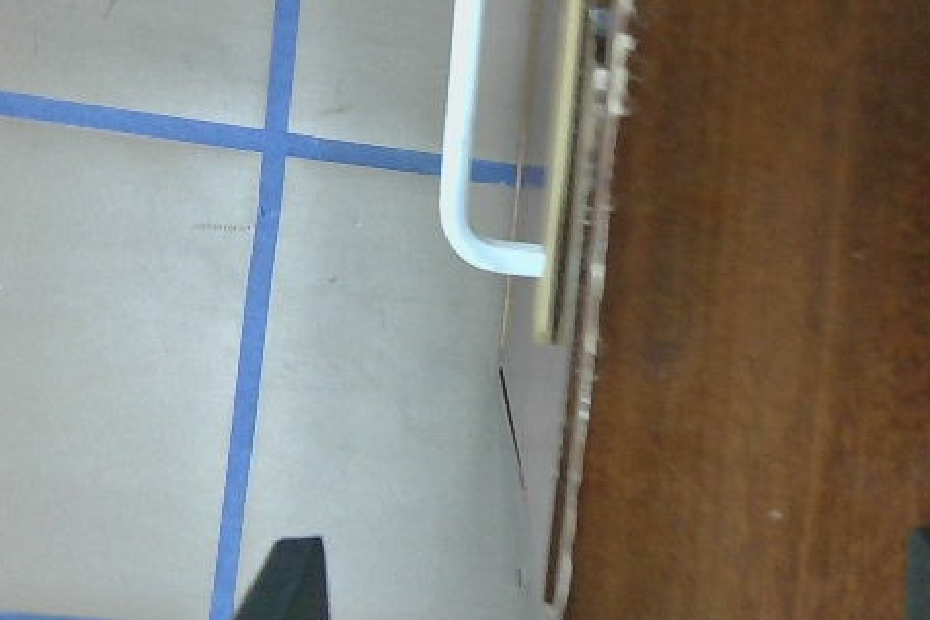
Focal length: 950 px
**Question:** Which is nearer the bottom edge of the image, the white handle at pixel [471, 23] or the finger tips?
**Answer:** The finger tips are nearer the bottom of the image than the white handle at pixel [471, 23].

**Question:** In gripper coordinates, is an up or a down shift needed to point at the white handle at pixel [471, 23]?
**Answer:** It's up in the gripper's frame.

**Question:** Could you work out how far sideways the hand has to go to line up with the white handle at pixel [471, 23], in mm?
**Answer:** It's 33mm to the left.

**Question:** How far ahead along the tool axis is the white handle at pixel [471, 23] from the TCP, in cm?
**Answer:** Something like 14.5cm.

